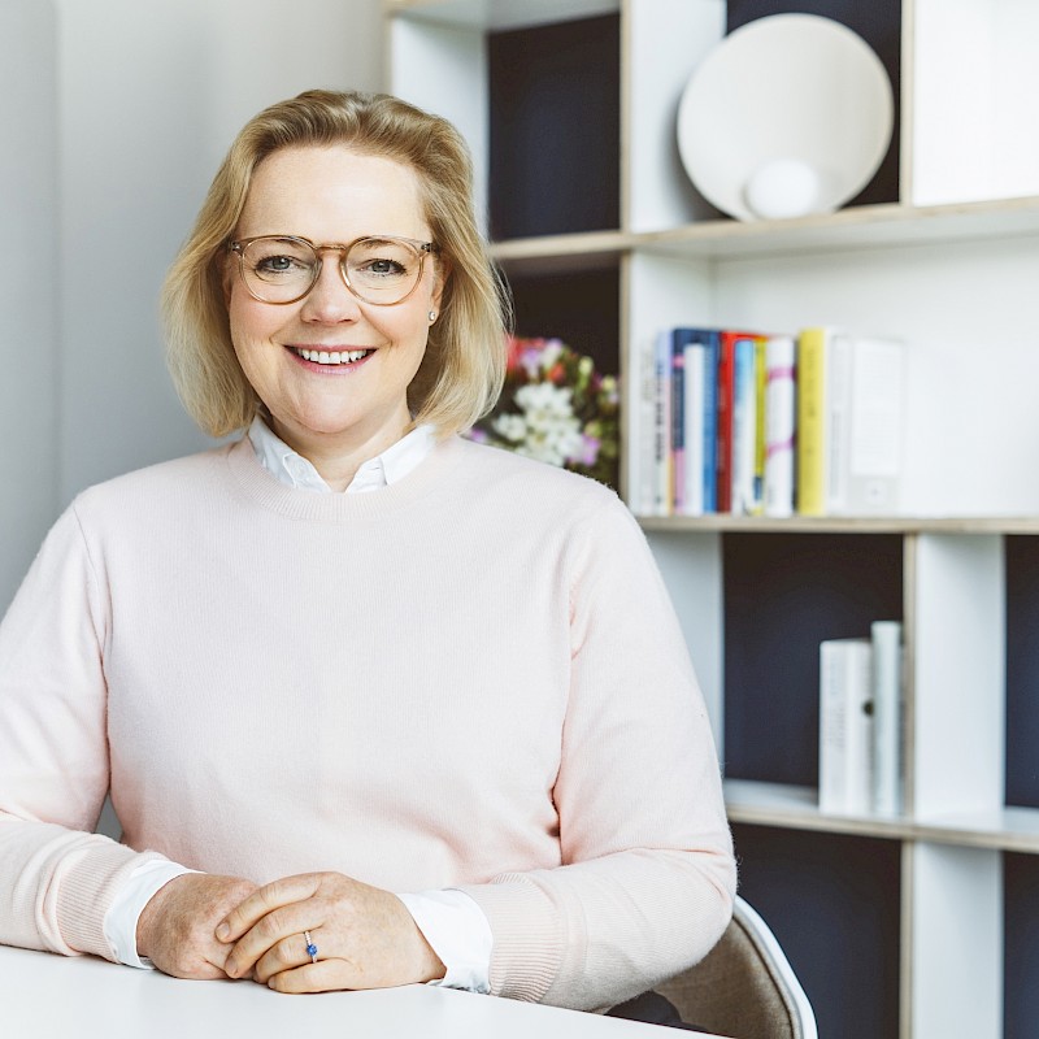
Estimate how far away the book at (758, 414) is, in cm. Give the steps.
Endpoints: (761, 335), (758, 514)
True span ≈ 27.7 cm
Span in pixels = √((761 - 758)² + (514 - 335)²) = 179 px
Focal length ≈ 1520 px
Distance from the camera = focal length · true span / span in pixels = 1520 · 27.7 / 179 = 235.2 cm
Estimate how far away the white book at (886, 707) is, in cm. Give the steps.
Endpoints: (886, 621), (886, 817)
True span ≈ 28.8 cm
Span in pixels = 817 - 621 = 196 px
Distance from the camera = focal length · true span / span in pixels = 1520 · 28.8 / 196 = 223.3 cm
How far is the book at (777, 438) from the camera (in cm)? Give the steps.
Endpoints: (782, 335), (778, 516)
True span ≈ 27.8 cm
Span in pixels = √((782 - 778)² + (516 - 335)²) = 181 px
Distance from the camera = focal length · true span / span in pixels = 1520 · 27.8 / 181 = 233.5 cm
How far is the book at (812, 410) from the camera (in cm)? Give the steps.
Endpoints: (812, 328), (811, 515)
True span ≈ 28.5 cm
Span in pixels = √((812 - 811)² + (515 - 328)²) = 187 px
Distance from the camera = focal length · true span / span in pixels = 1520 · 28.5 / 187 = 231.7 cm
